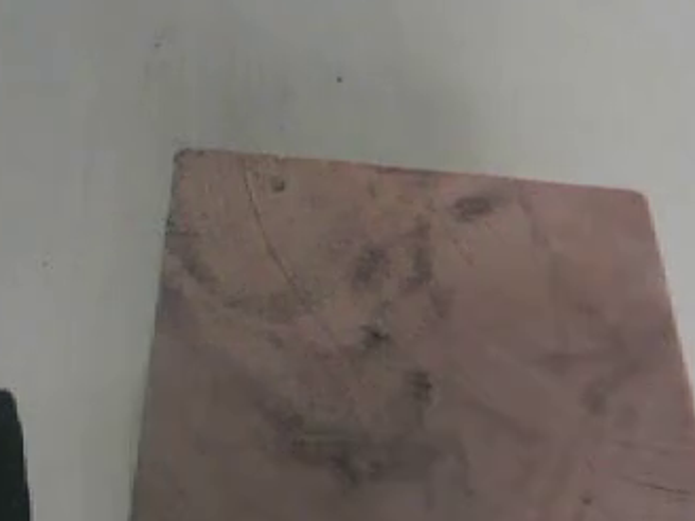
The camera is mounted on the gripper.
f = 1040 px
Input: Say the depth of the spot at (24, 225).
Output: That's 0.23 metres.
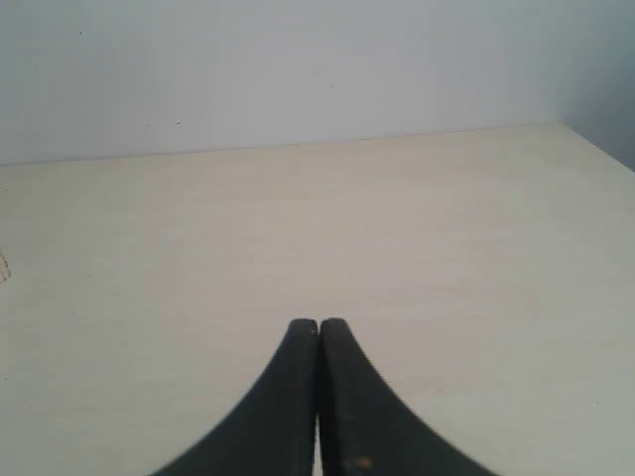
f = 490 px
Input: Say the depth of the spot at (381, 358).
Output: That's 0.34 metres.
